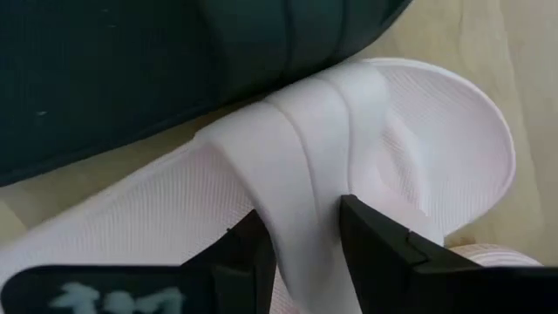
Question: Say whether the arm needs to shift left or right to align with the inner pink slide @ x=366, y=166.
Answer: Right.

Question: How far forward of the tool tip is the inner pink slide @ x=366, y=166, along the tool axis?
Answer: About 15 millimetres.

